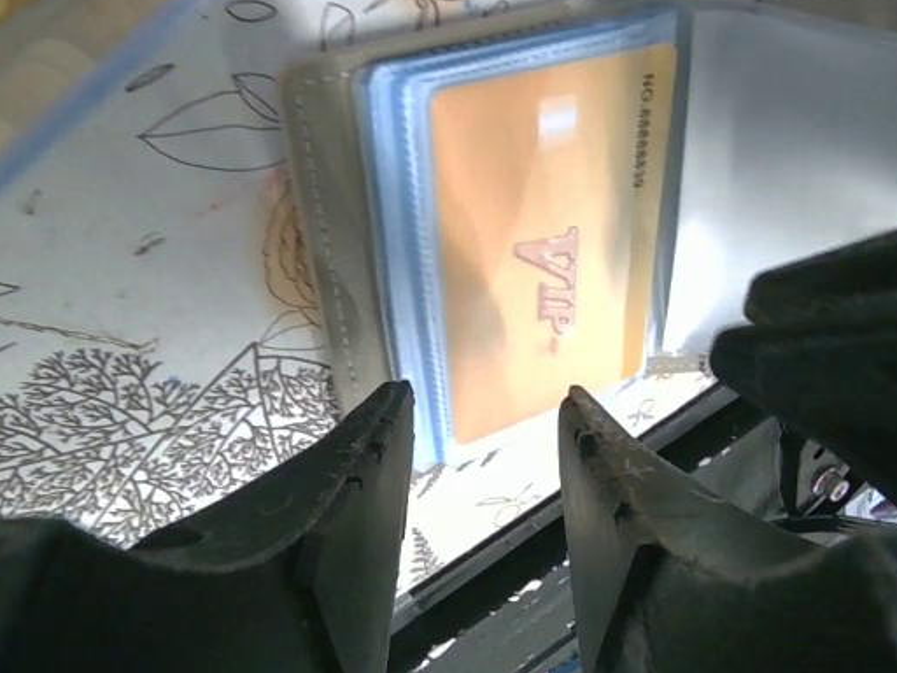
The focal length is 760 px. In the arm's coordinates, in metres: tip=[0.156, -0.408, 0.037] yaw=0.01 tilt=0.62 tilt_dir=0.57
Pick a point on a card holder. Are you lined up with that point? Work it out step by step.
Card holder: at (331, 172)
Where the gripper would land if lowered vertically: (442, 357)
Error right in the image ≈ -0.017 m
Error up in the image ≈ 0.043 m
Image right, in the arm's axes = (cos(yaw), sin(yaw)) = (cos(0.01), sin(0.01)) = (1.000, 0.010)
Image up, in the arm's axes = (-sin(yaw), cos(yaw)) = (-0.010, 1.000)
Move = error right × image right + error up × image up = -0.017 × (1.000, 0.010) + 0.043 × (-0.010, 1.000) = (-0.017, 0.043) m
Target = tip + move = (0.156, -0.408) + (-0.017, 0.043) = (0.139, -0.365) m
Distance to move = √((-0.017)² + 0.043²) = 0.046 m
Lined up (within 0.02 m)? 0.046 ≥ 0.02, so no
